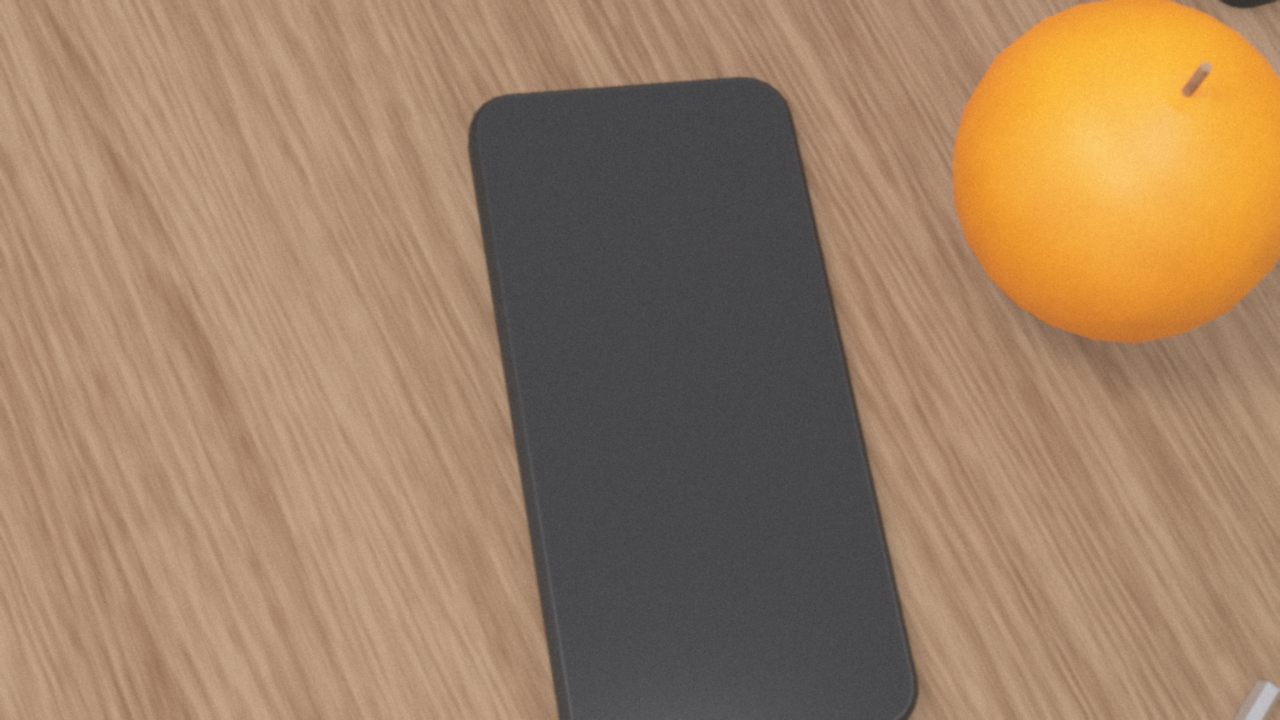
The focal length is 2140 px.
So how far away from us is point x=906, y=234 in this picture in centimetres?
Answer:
49.9
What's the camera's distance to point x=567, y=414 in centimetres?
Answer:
45.9
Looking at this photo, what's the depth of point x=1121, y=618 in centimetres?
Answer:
46.9
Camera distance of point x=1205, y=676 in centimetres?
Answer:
46.7
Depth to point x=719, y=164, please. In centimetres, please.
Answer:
48.9
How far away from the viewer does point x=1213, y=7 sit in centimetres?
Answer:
53.7
